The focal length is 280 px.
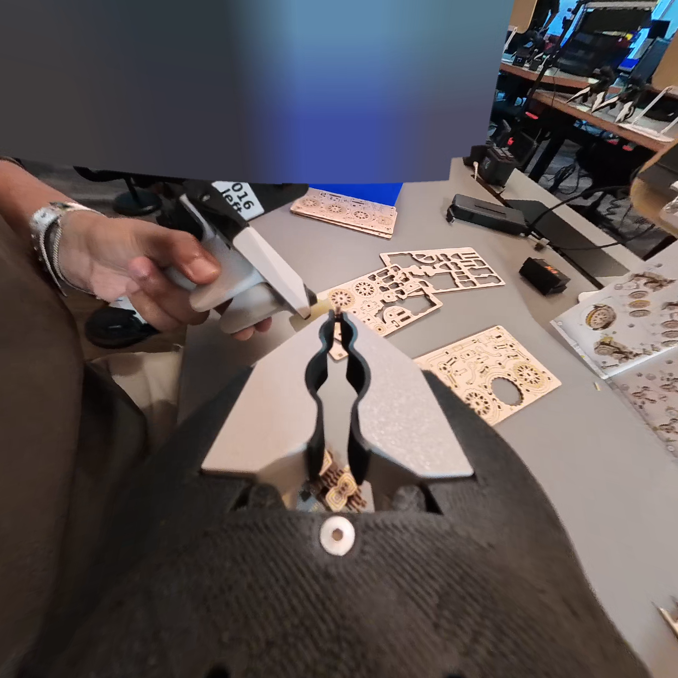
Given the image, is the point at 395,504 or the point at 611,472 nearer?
the point at 395,504

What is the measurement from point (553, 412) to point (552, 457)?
0.162 ft

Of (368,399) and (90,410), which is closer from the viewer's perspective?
(368,399)

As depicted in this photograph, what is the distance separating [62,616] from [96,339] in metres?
0.16

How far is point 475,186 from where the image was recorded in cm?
62.9

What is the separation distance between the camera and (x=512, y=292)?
0.40 metres

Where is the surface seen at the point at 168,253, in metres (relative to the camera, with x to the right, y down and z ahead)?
(-0.103, -0.052, 0.173)

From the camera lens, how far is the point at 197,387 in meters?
0.25

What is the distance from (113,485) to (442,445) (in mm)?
252

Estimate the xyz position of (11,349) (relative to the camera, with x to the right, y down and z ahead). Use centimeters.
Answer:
(-17.6, 0.6, 15.3)

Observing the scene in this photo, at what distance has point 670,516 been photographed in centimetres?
23.7

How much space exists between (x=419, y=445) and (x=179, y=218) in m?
0.23

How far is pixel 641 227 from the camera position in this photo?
1970mm

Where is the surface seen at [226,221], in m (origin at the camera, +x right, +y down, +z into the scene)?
(-0.067, -0.069, 0.168)

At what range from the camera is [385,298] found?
350mm

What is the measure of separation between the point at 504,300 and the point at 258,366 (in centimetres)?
39.2

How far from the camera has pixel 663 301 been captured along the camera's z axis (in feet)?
0.93

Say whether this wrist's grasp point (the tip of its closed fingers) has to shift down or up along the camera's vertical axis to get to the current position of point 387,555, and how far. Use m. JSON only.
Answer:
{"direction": "down", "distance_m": 0.051}

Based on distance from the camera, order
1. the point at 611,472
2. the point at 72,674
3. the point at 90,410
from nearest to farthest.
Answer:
the point at 72,674 < the point at 90,410 < the point at 611,472

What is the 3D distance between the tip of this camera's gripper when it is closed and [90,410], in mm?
223

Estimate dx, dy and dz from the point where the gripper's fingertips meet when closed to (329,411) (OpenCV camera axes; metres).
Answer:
(-0.009, 0.079, 0.099)

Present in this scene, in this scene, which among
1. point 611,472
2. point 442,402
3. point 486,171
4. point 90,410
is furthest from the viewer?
point 486,171

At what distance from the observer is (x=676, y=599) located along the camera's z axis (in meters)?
0.20

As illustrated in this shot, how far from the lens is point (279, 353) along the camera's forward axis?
0.10 meters

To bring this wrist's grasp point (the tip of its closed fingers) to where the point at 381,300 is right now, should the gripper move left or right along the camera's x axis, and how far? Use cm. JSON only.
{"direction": "right", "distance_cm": 5.2}

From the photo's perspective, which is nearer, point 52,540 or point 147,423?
point 52,540

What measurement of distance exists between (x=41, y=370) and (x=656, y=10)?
8.60 metres
